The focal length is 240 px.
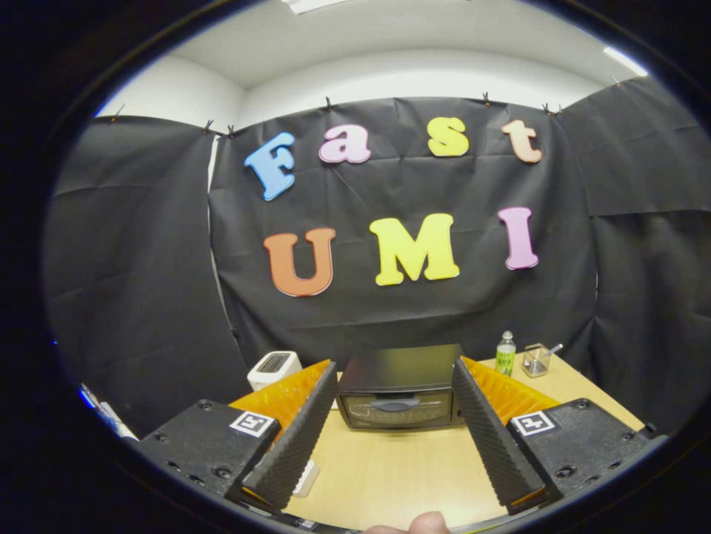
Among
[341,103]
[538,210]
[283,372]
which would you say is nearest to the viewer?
[283,372]

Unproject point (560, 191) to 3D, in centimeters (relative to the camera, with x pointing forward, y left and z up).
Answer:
(79.5, -94.7, 43.8)

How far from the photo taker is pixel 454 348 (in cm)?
57.9

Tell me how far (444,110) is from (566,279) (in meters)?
1.147

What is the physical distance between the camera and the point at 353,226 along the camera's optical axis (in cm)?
99.8

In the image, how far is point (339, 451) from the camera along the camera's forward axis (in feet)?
1.372

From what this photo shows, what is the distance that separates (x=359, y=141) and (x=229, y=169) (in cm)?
69.3

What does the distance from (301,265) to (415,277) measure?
1.560ft

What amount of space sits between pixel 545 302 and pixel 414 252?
25.63 inches

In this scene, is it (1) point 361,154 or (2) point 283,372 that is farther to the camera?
(1) point 361,154

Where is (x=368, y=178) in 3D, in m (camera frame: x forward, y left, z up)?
(0.994, -0.044, 0.442)

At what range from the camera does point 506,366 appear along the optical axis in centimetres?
55.4

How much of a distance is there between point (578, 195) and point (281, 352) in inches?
59.68

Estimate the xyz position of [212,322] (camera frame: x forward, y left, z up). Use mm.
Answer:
(925, 650, -266)

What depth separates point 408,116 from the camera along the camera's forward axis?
0.968m

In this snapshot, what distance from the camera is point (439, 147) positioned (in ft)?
3.128

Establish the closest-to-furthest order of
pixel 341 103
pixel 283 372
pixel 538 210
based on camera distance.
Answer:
pixel 283 372 < pixel 538 210 < pixel 341 103

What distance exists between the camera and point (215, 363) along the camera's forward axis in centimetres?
86.0

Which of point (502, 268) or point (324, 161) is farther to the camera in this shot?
point (324, 161)

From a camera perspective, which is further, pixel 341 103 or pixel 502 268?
pixel 341 103

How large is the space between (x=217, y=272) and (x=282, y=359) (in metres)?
0.611

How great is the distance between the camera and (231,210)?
3.430 ft

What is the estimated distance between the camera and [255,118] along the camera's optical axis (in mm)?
1090
